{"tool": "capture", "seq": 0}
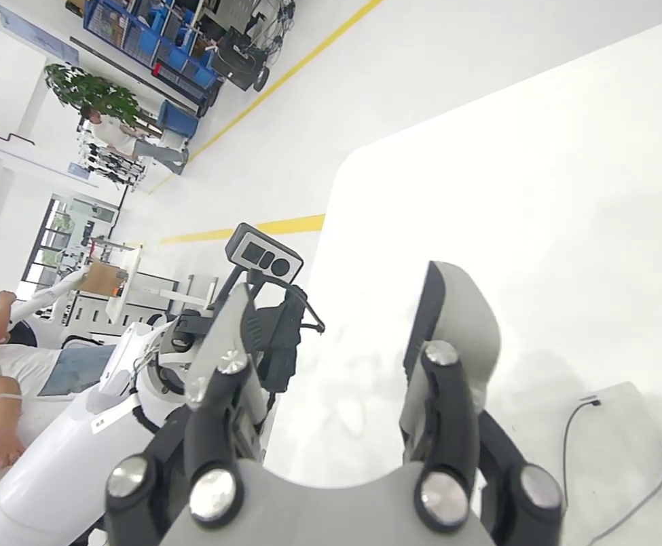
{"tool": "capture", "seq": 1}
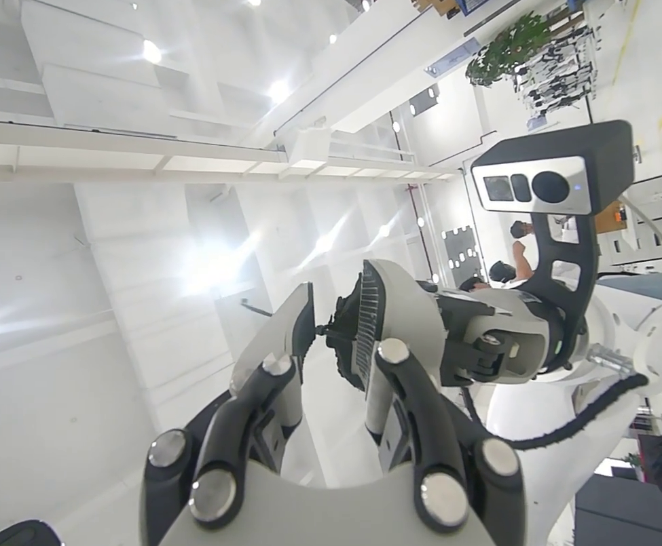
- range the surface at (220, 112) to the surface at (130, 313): 317 cm.
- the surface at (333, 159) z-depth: 590 cm.
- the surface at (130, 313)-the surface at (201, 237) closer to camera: The surface at (130, 313).
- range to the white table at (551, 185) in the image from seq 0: 28 cm.
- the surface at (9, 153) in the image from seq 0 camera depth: 502 cm.
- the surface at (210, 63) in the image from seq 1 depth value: 441 cm.
